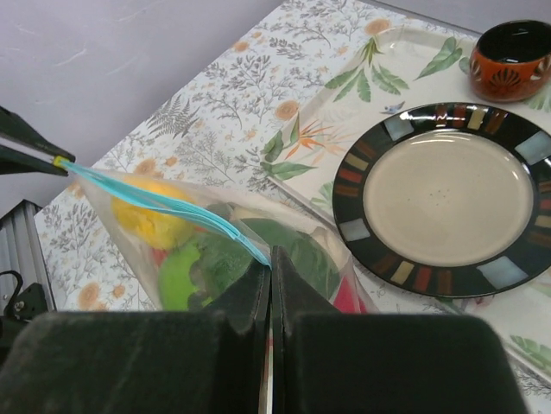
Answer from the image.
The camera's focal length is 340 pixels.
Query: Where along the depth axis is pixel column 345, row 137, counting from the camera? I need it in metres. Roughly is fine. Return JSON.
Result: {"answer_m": 0.45}
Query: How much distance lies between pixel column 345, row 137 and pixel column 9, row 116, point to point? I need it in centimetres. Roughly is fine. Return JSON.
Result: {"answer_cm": 36}
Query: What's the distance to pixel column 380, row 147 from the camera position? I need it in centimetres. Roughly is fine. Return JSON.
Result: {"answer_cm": 40}
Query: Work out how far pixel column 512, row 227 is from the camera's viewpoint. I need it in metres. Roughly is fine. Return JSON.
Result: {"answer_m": 0.31}
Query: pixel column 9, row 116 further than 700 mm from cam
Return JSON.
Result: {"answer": false}
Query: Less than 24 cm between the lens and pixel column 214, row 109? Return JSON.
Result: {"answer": false}
